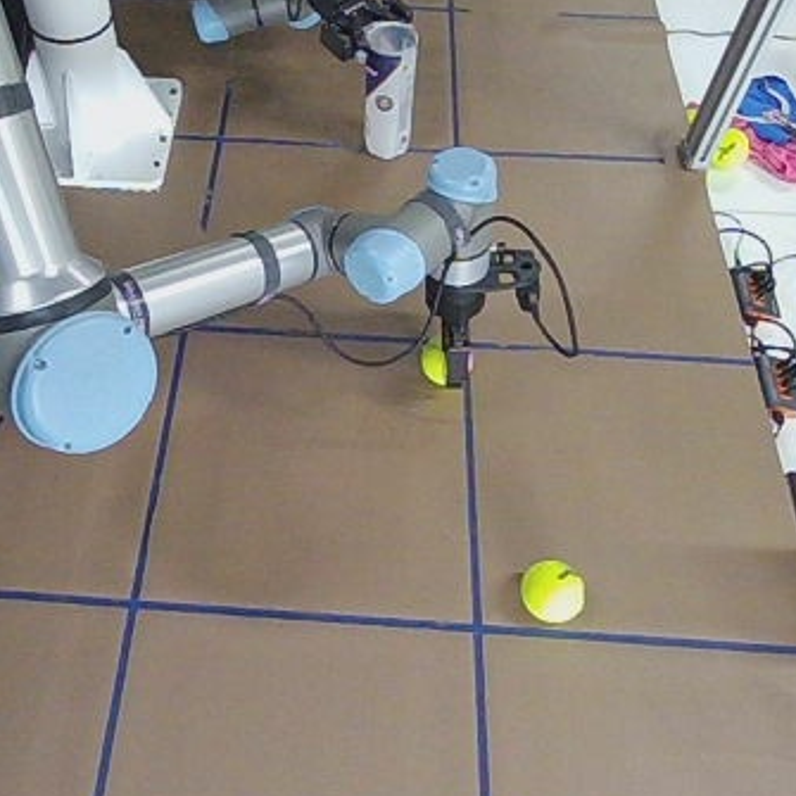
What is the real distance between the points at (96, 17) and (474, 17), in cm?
78.0
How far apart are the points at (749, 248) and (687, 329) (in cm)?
33.0
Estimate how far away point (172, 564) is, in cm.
105.5
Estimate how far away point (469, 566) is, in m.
1.05
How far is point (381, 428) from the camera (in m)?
1.16
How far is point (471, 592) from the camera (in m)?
1.03
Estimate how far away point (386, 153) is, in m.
1.44
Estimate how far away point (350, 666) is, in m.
0.98
